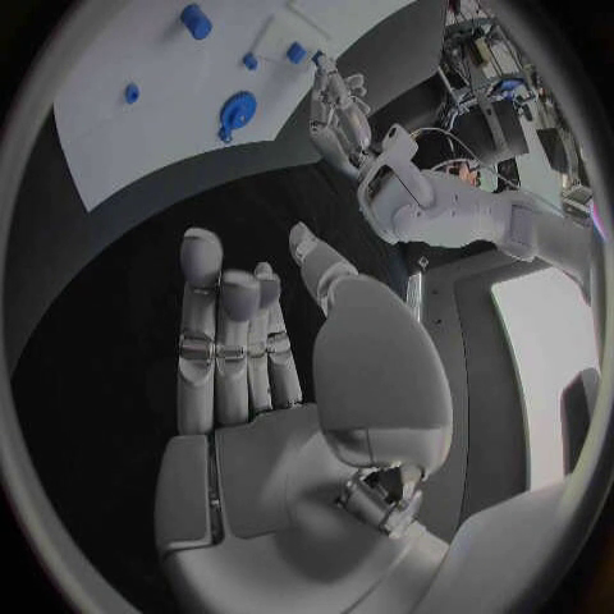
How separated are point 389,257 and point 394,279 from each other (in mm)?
259

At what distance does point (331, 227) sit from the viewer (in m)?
1.285

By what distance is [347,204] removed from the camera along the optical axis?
4.786ft

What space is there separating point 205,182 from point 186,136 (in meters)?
0.153

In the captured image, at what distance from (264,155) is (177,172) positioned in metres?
0.244

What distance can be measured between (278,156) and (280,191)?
2.090 feet

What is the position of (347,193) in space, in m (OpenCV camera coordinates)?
(0.434, -0.862, 1.477)

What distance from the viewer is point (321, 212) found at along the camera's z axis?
1222mm

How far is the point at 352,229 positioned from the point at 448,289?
1.654m

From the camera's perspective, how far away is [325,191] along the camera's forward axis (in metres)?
1.267

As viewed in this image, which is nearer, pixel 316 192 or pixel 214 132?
pixel 214 132

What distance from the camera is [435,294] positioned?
79.33 inches

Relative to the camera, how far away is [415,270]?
2759 mm

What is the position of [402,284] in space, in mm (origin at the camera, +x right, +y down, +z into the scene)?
(1555, -272, 2392)

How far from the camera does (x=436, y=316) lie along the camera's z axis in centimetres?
175.0

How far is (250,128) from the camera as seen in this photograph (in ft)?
0.801

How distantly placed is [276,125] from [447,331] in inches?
83.49

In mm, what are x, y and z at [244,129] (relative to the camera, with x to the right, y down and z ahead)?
(-103, -256, 238)

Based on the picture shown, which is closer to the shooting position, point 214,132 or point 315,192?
point 214,132

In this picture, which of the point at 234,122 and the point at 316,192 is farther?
the point at 316,192

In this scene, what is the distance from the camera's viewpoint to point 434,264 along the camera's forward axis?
8.121ft
